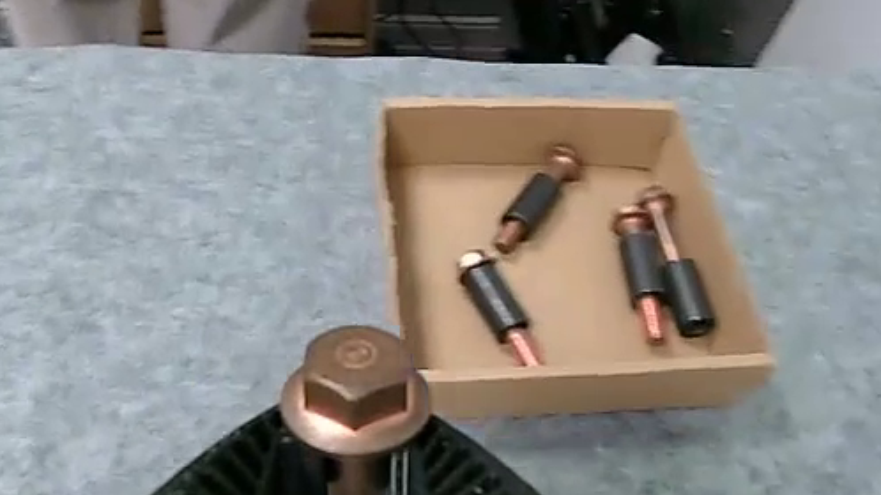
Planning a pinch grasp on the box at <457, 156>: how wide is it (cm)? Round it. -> Maybe 15 centimeters.
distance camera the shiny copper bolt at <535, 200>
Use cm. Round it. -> About 39 centimeters.
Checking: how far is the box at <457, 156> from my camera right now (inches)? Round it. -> Around 16 inches.
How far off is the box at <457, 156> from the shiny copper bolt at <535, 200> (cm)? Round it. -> Approximately 5 centimeters.
